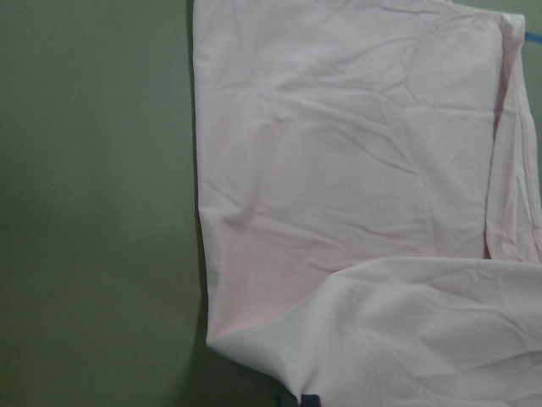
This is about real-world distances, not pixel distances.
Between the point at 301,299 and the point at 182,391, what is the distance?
119mm

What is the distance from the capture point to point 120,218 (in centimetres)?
31.8

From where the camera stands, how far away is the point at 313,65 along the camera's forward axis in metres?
0.372

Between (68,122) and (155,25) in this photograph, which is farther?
(155,25)

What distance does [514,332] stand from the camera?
34.3cm

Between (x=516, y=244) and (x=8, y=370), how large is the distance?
18.06 inches

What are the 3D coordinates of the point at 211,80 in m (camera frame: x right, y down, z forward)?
(-0.053, -0.111, 0.347)

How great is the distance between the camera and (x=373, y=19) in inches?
15.46

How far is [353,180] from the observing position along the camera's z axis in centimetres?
36.6

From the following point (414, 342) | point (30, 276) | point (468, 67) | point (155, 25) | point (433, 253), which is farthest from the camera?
point (468, 67)

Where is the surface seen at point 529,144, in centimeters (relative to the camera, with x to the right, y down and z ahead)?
(27.3, -6.5, 41.4)

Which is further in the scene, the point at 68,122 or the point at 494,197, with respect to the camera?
the point at 494,197

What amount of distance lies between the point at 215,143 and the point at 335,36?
0.530 feet

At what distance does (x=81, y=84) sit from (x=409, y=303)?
1.066ft

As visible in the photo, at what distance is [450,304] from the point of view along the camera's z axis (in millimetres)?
337

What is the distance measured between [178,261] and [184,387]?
0.323 ft

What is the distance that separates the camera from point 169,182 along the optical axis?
33.0 centimetres

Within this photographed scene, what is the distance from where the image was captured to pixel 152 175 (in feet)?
1.074

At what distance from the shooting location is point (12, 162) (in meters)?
0.306

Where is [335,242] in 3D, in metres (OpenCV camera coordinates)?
(0.058, 0.033, 0.354)

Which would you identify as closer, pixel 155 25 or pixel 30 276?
pixel 30 276

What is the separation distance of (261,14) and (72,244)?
0.856 ft

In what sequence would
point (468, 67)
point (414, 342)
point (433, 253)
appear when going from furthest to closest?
point (468, 67), point (433, 253), point (414, 342)
